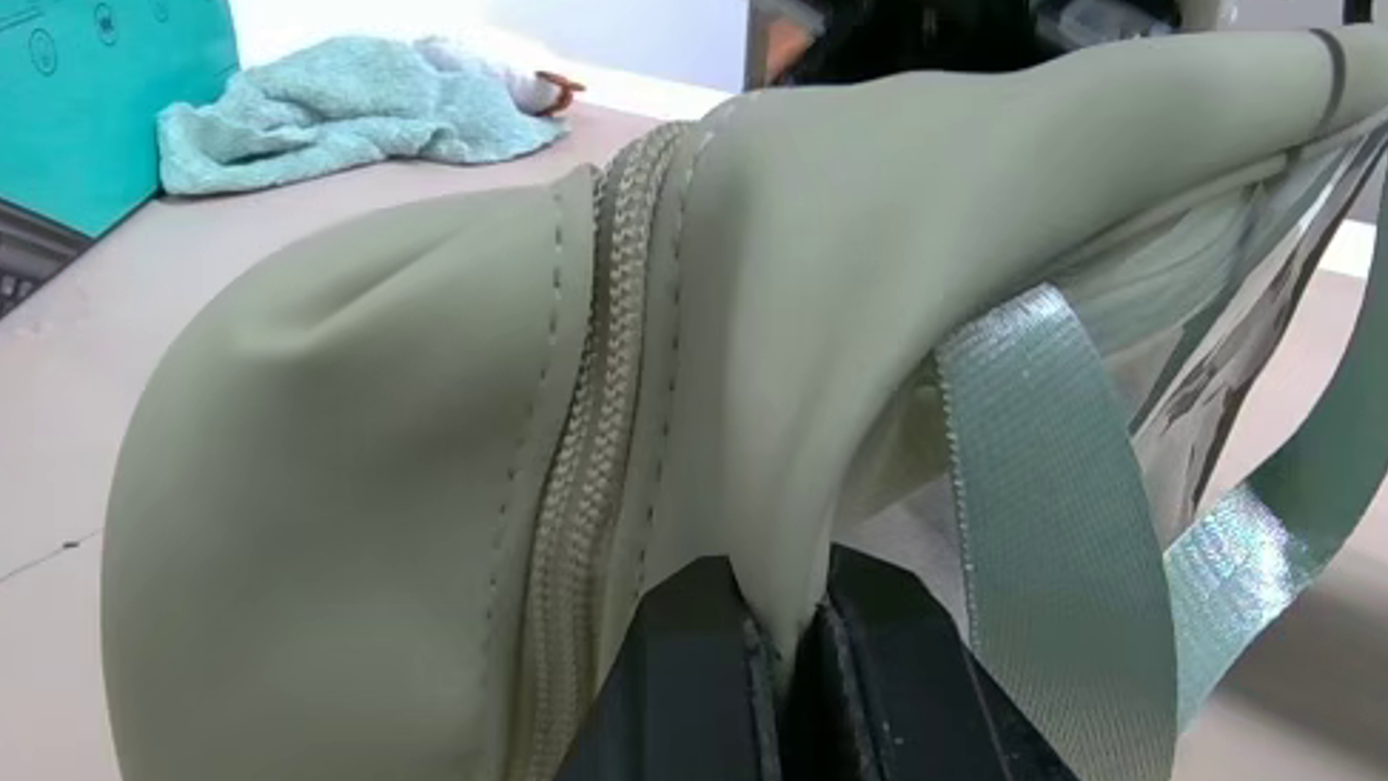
Q1. Which side of the pale teal cloth located at (349,101) would you tap to send it toward the middle of the picture, left or right?
A1. left

Q2. Does the pale teal cloth located at (349,101) lie within pixel columns width / 2 to width?
A2. no

